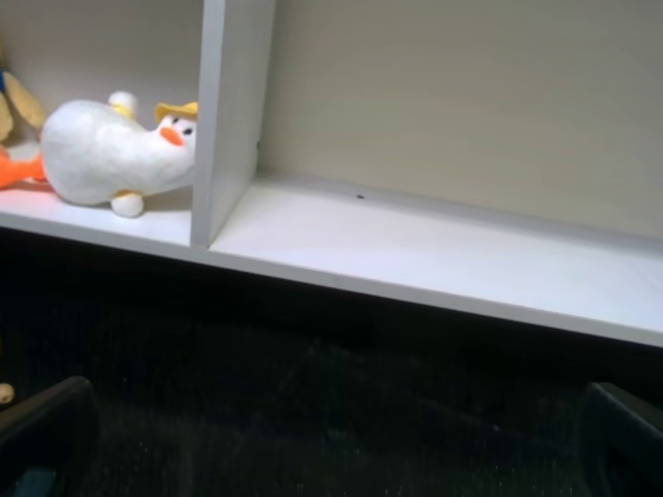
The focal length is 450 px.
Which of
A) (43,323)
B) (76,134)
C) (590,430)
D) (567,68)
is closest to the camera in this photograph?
(590,430)

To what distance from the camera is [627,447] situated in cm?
8.0

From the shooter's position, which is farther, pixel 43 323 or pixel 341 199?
pixel 341 199

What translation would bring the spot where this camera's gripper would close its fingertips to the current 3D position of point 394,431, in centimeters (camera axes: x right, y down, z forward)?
(4.7, 9.5, 21.3)

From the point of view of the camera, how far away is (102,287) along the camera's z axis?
0.392 m

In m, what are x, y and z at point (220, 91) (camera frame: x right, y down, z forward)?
(-0.065, -0.092, 0.264)

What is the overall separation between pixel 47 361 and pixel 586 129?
0.526 metres

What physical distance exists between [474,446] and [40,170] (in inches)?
14.73

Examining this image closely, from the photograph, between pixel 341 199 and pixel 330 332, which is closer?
pixel 330 332

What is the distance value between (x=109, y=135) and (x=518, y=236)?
373 millimetres

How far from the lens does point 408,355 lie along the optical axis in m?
0.387

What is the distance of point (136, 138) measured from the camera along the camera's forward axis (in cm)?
31.1

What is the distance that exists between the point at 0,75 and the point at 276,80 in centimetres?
24.9

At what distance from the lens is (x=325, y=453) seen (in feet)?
0.935

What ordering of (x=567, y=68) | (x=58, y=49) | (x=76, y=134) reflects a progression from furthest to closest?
1. (x=567, y=68)
2. (x=58, y=49)
3. (x=76, y=134)

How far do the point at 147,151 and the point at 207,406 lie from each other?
181 millimetres

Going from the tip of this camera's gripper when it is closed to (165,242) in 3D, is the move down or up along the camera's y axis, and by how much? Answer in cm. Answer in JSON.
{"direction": "up", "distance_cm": 3.6}

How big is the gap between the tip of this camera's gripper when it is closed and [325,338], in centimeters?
29.0

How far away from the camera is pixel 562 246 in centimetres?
44.7

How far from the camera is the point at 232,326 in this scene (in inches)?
14.89

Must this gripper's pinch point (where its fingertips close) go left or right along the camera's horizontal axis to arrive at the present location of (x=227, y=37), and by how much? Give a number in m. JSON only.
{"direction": "left", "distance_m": 0.057}

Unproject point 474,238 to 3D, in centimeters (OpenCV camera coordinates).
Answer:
(13.2, -1.0, 42.6)

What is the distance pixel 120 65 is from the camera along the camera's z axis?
416 millimetres

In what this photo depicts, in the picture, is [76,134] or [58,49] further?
[58,49]

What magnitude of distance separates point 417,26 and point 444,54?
3.6 cm

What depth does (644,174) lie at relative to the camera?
491 millimetres

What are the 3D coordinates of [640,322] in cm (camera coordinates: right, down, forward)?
(22.3, 5.4, 33.4)
